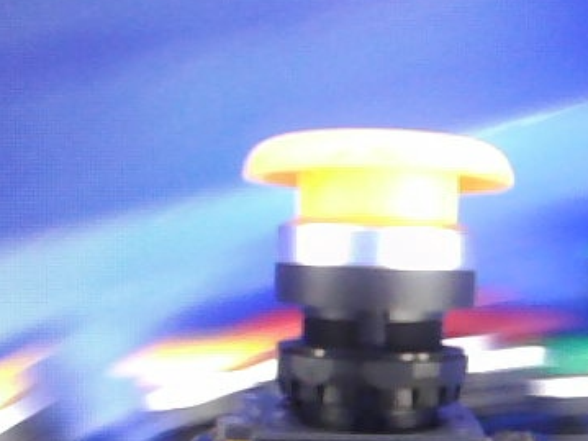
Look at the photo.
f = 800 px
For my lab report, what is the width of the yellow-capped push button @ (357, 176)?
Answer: The estimated width of the yellow-capped push button @ (357, 176) is 1.2 cm.
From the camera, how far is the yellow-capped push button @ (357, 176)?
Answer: From where the picture was taken, the yellow-capped push button @ (357, 176) is about 10.1 cm away.
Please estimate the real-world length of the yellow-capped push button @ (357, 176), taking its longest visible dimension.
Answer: In the real world, the longest dimension of the yellow-capped push button @ (357, 176) is about 3.6 cm.
